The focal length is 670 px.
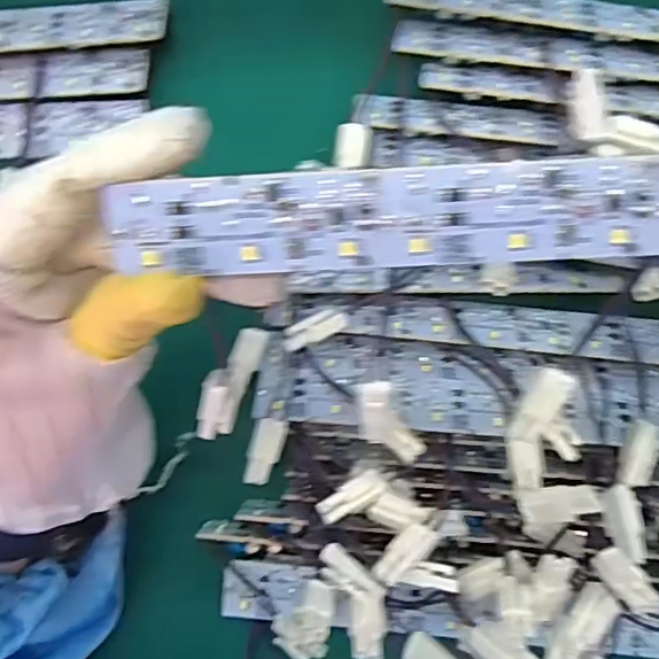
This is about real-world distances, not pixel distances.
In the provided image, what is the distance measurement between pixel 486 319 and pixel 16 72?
235mm

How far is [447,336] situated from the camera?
0.924 feet

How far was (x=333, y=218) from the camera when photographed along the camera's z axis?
0.157 meters

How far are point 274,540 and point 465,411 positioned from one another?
10.0 cm

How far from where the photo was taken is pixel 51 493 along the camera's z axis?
8.03 inches

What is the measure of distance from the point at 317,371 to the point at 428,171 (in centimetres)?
14.3

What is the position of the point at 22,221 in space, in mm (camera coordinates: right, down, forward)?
(-71, -25, 155)

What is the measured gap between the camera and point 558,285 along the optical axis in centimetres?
27.9

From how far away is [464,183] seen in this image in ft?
0.505

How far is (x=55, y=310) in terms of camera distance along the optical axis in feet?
0.589

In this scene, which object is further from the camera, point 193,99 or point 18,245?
point 193,99

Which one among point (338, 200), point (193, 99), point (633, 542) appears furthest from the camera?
point (193, 99)

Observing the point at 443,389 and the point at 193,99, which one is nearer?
the point at 443,389

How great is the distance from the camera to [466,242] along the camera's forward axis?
0.160 meters

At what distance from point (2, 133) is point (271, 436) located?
0.612 ft

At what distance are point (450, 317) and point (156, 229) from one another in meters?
0.160

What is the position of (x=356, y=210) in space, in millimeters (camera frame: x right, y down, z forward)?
(6, -28, 156)

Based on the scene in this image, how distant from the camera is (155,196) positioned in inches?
6.11

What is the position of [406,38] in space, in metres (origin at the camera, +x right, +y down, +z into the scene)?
(0.032, -0.121, 0.276)

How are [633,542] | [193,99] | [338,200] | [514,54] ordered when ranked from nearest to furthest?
[338,200]
[633,542]
[514,54]
[193,99]

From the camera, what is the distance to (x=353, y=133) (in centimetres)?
25.9

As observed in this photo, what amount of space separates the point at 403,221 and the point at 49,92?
0.209 metres
